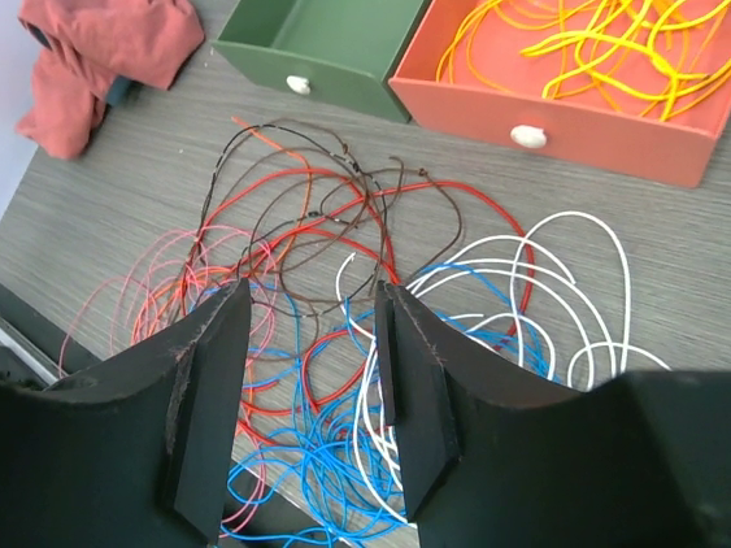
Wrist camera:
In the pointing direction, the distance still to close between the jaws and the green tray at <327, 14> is 38.1 cm.
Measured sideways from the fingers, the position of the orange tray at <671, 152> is 18.4 cm to the right.
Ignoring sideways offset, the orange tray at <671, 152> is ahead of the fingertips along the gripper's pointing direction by 12.0 cm.
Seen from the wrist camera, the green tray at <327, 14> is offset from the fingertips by 0.6 cm to the right.
